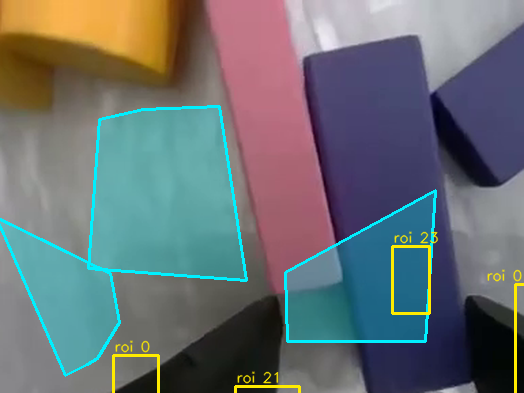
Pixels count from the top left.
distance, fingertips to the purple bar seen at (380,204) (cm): 3.3
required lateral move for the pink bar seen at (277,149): left
